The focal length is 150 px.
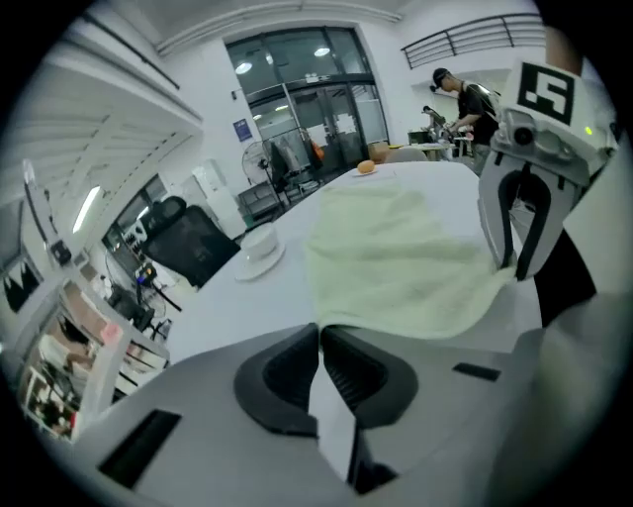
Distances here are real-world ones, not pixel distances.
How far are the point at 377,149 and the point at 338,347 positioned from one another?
13.981 ft

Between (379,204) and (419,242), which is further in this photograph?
(379,204)

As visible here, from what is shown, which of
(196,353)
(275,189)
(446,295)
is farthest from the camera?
(275,189)

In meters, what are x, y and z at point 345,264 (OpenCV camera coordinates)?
(0.047, 0.020, 0.240)

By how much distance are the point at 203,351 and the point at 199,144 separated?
3.790m

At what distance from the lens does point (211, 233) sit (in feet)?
2.999

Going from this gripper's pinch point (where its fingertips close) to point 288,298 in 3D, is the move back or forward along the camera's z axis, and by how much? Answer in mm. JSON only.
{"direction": "forward", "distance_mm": 134}

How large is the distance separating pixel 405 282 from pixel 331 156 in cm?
400.7

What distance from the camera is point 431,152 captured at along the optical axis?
1.076 metres

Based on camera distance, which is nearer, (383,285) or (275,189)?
(383,285)

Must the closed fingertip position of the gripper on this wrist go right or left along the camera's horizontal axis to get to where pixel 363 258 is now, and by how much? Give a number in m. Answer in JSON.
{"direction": "right", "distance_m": 0.068}

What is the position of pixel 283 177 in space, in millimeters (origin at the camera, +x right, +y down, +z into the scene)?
(-732, -1630, 2997)

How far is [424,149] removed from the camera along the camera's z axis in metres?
1.035

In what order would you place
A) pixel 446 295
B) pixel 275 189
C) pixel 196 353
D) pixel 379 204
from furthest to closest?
pixel 275 189
pixel 379 204
pixel 196 353
pixel 446 295

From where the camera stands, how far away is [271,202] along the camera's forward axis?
3.221m

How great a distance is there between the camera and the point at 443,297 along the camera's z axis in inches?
5.69

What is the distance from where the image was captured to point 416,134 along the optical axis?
2.691 metres

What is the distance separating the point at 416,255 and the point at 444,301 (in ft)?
0.262

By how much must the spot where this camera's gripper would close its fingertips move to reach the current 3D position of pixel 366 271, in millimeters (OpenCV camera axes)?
(66, -25, 106)

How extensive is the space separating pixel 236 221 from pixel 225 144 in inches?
65.29

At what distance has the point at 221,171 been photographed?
2574 mm

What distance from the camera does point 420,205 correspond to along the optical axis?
31.3cm

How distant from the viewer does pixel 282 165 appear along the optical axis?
9.348 ft

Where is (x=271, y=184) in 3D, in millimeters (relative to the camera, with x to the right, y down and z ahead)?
(-927, -1386, 2809)

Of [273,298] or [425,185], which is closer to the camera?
[273,298]

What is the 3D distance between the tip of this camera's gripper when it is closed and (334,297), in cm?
9.2

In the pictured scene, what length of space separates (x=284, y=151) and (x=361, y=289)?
344.1 cm
